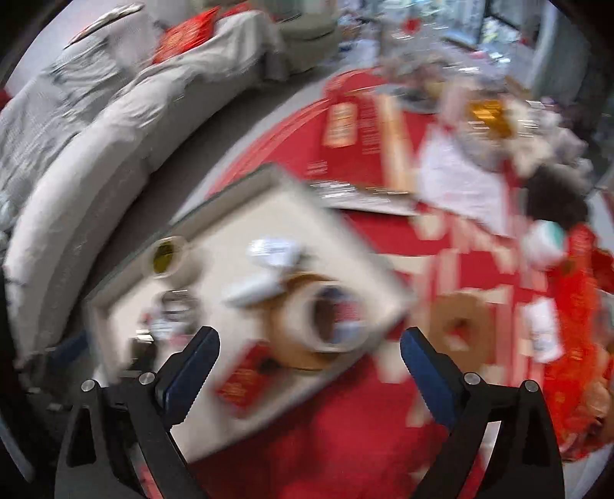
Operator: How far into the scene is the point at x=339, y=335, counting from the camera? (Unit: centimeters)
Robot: 16.5 cm
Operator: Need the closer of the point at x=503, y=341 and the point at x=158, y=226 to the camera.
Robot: The point at x=503, y=341
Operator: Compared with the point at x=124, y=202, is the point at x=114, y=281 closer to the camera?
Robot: Yep
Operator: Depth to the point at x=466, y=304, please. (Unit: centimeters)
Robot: 18.4 cm
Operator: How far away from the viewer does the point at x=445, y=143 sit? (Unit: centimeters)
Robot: 29.9 cm
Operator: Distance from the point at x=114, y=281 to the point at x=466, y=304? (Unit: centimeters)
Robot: 36.7 cm
